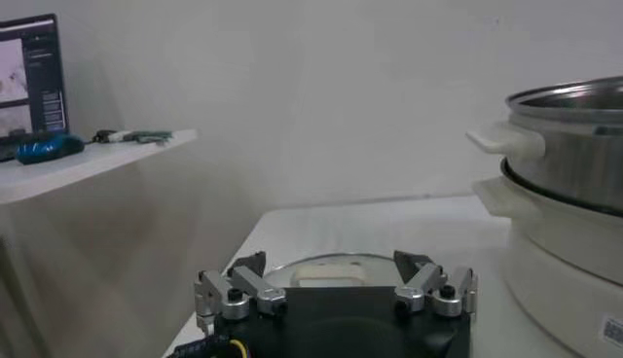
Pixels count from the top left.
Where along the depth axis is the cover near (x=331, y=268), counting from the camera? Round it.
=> approximately 14 inches
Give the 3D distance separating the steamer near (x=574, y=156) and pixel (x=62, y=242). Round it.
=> approximately 44 inches
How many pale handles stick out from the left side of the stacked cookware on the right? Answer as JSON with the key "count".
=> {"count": 2}
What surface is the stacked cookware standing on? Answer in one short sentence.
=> It is standing on a white tabletop.
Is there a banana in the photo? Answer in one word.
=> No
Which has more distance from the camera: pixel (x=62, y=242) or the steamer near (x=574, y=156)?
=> pixel (x=62, y=242)
